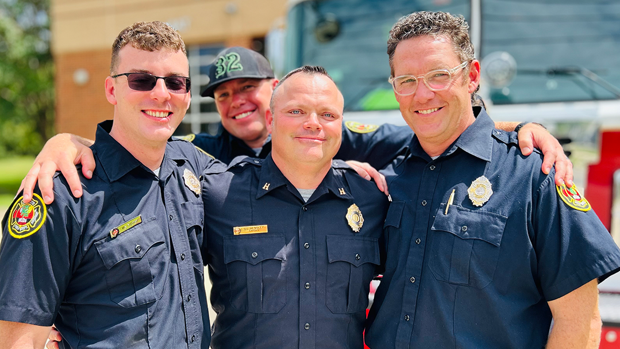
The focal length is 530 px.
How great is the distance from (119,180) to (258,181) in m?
0.59

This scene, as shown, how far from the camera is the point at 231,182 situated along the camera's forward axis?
2.36m

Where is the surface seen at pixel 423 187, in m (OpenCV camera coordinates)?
(0.46, 0.05, 2.15)

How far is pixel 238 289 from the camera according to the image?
2.21 m

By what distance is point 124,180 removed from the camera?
6.61 feet

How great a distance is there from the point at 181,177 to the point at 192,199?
104 mm

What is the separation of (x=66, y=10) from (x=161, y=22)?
16.0m

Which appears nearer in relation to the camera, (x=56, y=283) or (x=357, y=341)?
(x=56, y=283)

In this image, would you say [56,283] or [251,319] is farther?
[251,319]

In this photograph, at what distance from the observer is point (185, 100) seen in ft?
7.04

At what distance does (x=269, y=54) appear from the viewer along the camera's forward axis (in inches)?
180

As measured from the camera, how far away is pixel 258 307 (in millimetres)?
2139

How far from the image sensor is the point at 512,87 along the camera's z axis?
3341 mm

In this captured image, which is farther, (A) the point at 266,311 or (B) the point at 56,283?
(A) the point at 266,311

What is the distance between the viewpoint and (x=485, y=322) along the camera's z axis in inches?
75.8

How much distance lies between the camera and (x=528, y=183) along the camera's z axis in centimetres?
196

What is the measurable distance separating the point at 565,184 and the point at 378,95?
1.80 metres

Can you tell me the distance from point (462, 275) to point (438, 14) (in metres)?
1.00

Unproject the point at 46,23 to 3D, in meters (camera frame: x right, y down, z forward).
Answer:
(-9.95, -5.71, 19.98)

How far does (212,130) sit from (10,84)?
21.2 ft

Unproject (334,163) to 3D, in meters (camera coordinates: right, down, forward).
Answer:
(0.11, -0.05, 2.50)
